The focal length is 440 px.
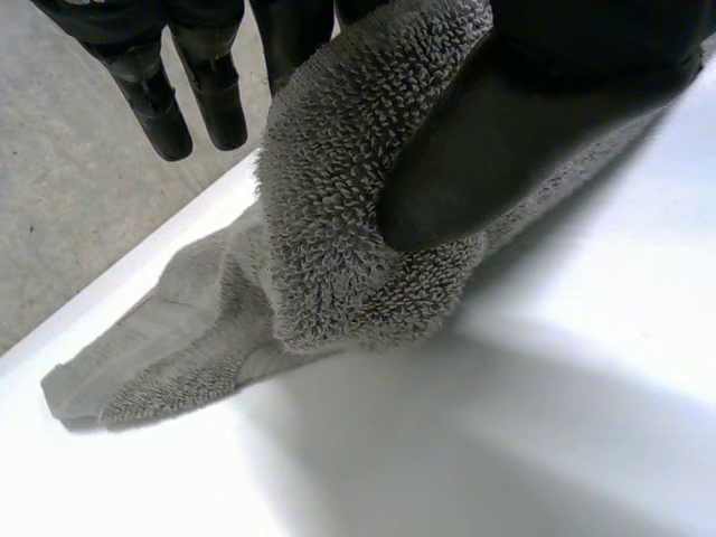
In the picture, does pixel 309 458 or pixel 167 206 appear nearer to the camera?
pixel 309 458

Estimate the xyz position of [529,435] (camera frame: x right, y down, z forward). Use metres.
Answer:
(0.046, 0.044, 0.118)

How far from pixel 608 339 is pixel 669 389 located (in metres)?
0.022

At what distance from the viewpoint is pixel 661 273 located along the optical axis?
136 mm

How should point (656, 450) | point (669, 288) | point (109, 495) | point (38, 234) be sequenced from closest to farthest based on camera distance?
point (656, 450)
point (669, 288)
point (109, 495)
point (38, 234)

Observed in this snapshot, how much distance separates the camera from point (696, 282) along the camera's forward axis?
0.128 meters

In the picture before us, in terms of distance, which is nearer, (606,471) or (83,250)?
(606,471)

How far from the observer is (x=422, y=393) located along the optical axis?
148mm

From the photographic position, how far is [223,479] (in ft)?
0.540

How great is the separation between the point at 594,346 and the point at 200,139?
684mm

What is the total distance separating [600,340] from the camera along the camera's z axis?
0.129 meters

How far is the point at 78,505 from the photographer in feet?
0.650

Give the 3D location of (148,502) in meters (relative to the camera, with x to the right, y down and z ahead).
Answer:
(-0.085, 0.093, 0.176)

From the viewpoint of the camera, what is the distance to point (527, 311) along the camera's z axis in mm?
151

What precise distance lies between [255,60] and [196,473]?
0.708 metres

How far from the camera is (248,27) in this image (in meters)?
0.709

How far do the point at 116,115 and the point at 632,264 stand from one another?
26.68 inches

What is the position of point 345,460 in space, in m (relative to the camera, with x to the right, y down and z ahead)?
(-0.005, 0.061, 0.143)

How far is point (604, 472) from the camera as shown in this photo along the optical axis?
0.339 ft

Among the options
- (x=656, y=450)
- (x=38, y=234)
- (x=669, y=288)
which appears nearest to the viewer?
(x=656, y=450)

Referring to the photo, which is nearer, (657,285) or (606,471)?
(606,471)
